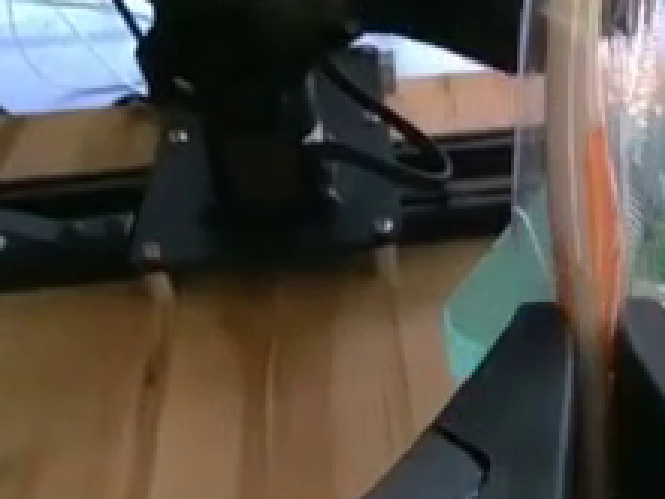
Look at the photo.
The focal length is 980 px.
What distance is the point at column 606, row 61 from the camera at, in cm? 10.2cm
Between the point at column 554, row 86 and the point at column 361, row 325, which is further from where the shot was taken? the point at column 361, row 325
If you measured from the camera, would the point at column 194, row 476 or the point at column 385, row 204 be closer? the point at column 194, row 476
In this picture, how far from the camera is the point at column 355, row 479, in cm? 38.0cm
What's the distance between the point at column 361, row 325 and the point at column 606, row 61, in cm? 35.2cm
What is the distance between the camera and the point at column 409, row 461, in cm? 7.0cm
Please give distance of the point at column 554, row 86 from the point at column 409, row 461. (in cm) 4.7cm
